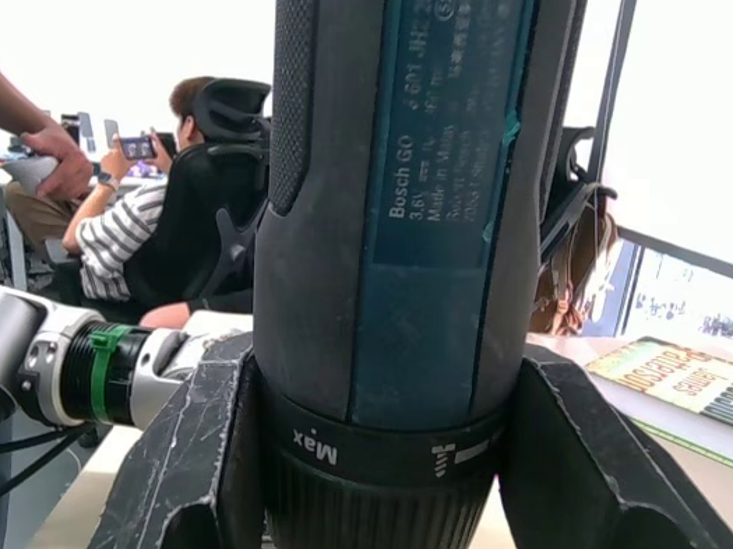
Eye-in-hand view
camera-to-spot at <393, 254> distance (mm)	62
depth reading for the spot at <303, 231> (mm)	64
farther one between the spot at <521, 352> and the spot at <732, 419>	spot at <732, 419>
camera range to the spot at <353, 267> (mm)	63
